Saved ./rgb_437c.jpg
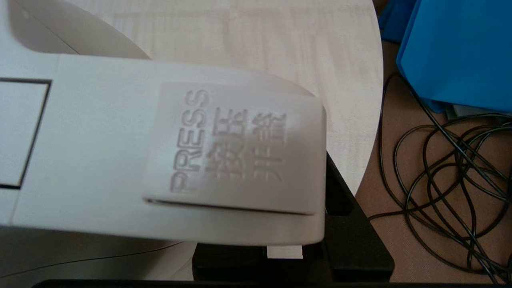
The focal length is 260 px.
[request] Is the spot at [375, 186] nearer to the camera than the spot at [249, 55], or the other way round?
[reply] The spot at [249, 55]
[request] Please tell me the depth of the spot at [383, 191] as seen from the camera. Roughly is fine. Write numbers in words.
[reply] Five hundred millimetres
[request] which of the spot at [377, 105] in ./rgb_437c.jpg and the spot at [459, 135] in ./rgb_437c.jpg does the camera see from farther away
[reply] The spot at [459, 135] in ./rgb_437c.jpg
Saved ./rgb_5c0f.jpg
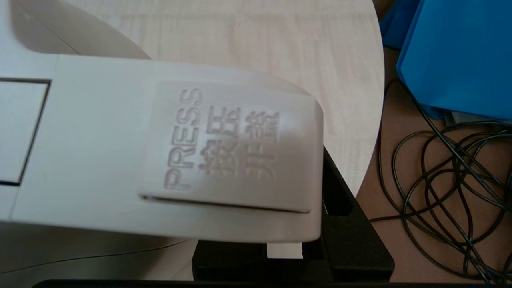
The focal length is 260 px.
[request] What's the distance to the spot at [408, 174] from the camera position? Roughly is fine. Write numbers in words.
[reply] Five hundred thirteen millimetres
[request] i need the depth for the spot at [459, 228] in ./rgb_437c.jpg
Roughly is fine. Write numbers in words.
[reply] Four hundred seventy-eight millimetres
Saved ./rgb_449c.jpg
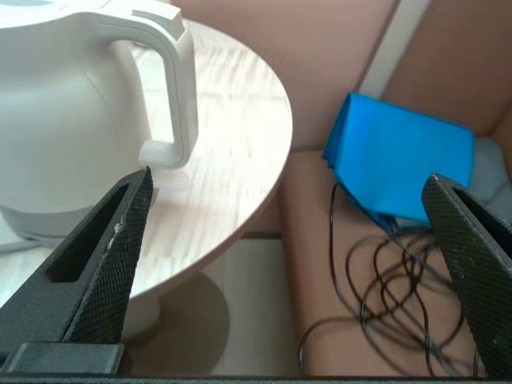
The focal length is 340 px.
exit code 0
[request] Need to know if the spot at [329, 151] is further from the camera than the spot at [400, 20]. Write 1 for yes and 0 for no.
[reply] 1
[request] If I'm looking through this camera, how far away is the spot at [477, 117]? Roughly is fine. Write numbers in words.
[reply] Seven hundred seventy-nine millimetres
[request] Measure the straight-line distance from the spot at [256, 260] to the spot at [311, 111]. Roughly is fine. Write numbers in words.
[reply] Four hundred seventy-one millimetres
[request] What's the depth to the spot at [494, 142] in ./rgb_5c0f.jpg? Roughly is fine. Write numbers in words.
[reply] Five hundred nineteen millimetres
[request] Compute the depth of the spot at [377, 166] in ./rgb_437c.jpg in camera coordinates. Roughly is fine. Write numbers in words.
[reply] Five hundred eleven millimetres
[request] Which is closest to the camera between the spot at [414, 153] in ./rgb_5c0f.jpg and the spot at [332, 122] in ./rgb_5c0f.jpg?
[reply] The spot at [332, 122] in ./rgb_5c0f.jpg
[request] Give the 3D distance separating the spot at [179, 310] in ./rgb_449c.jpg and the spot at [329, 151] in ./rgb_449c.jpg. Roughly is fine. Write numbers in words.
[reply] Five hundred ninety-six millimetres
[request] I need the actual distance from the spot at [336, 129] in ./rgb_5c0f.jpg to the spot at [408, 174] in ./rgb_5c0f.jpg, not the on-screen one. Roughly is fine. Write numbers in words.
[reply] Three hundred seventy-three millimetres
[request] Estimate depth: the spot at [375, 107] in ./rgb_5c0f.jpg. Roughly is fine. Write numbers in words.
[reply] Two hundred thirty-four millimetres
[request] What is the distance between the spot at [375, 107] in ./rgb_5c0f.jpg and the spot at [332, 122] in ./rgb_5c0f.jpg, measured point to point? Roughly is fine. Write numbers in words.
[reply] Forty-three millimetres
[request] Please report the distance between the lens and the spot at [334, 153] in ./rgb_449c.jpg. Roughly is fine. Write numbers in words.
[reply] Seven hundred ninety millimetres
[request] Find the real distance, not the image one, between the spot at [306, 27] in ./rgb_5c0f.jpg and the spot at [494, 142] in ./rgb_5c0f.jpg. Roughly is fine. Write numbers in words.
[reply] Five hundred seventeen millimetres
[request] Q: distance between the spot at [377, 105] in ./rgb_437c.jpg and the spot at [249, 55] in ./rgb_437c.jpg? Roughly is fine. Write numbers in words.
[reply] One hundred twenty-five millimetres
